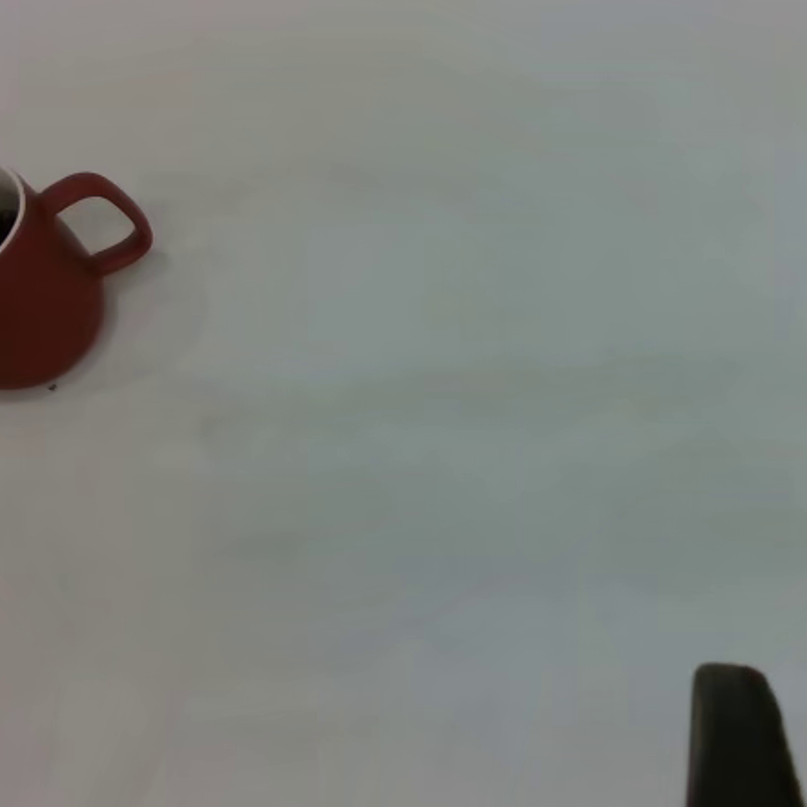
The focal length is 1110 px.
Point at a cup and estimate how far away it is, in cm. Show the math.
Position in the image: (28, 285)
Edges: (55, 183), (55, 377)
Apparent size = 377 − 183 = 194 px
Actual size ≈ 9.8 cm
Depth = focal length × actual size ÷ apparent size = 1110 × 9.8 ÷ 194 = 56.1 cm
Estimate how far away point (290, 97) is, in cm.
66.8
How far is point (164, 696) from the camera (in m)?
0.492
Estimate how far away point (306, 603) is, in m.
0.511
